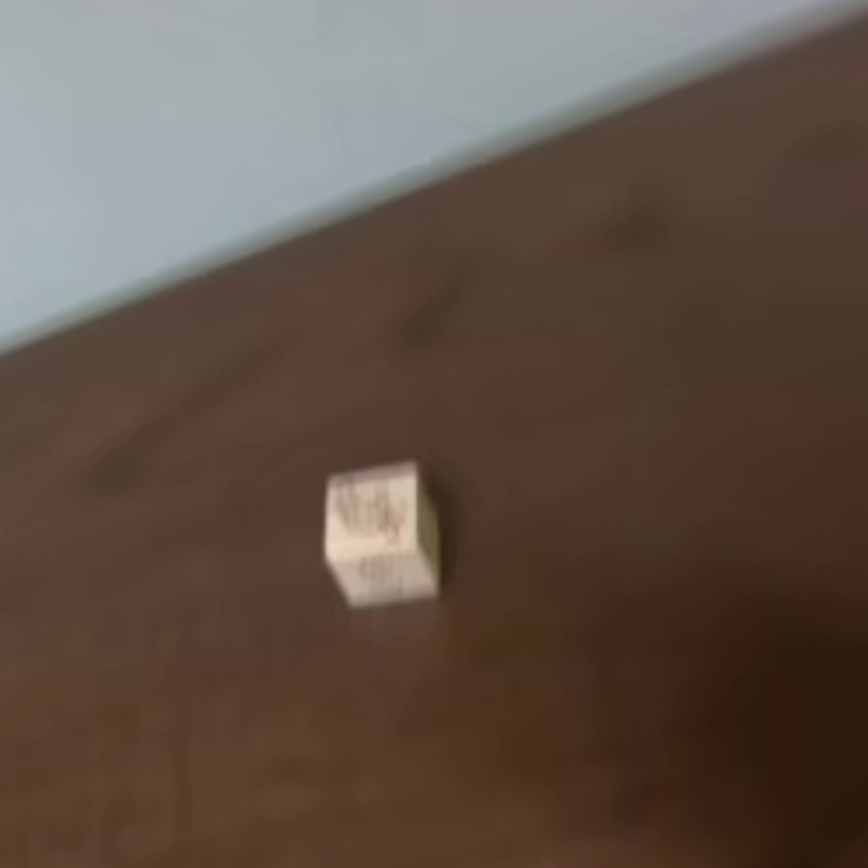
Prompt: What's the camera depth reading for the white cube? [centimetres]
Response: 35.4

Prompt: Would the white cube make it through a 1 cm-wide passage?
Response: no

